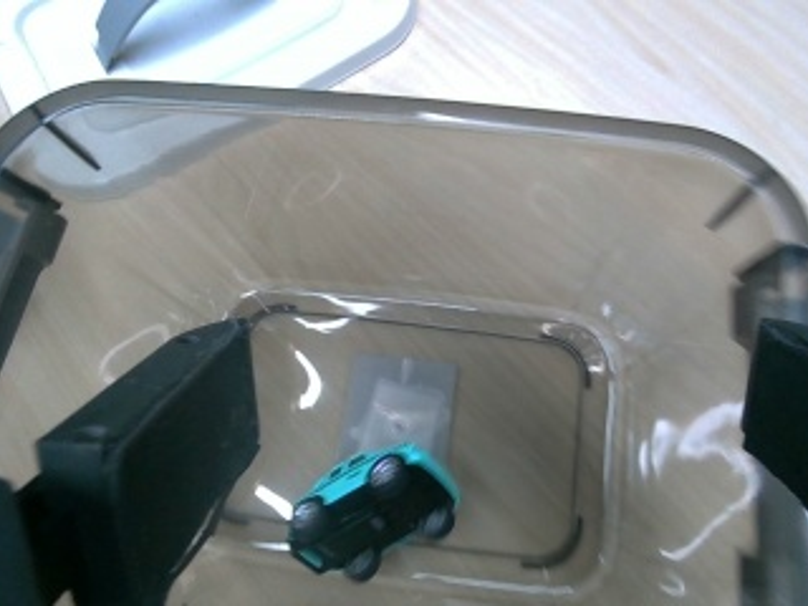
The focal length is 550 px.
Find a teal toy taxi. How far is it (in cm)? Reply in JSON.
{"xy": [382, 498], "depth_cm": 21.8}
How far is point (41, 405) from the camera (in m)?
0.271
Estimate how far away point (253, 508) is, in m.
0.250
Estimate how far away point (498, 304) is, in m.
0.277
